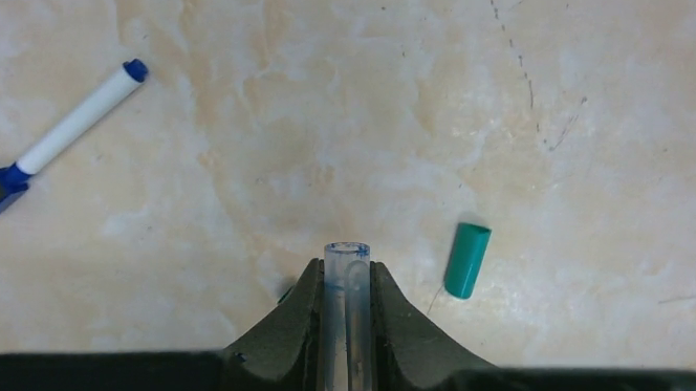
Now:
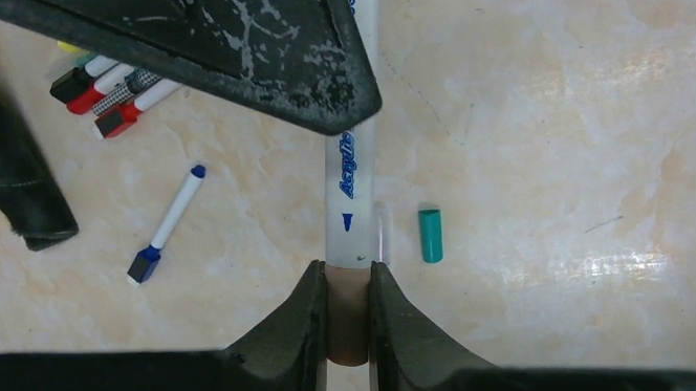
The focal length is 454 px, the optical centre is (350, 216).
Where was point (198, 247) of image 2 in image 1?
[100, 189]
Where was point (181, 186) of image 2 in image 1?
[98, 85]
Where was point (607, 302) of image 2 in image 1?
out of view
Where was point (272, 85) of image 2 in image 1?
moved
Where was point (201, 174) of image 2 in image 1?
[139, 76]
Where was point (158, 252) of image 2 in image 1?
[27, 179]
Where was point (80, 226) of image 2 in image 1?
out of view
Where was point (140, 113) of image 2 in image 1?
out of view
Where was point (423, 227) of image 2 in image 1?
[465, 248]
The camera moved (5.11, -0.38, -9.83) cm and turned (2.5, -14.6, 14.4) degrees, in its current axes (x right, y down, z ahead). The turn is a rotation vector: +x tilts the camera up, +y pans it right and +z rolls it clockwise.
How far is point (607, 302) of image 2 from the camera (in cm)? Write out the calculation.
In image 1: out of view, so can't triangulate
Depth ≈ 25.6 cm
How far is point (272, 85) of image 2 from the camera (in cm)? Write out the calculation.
In image 1: it moved, so can't triangulate
Depth ≈ 7.8 cm
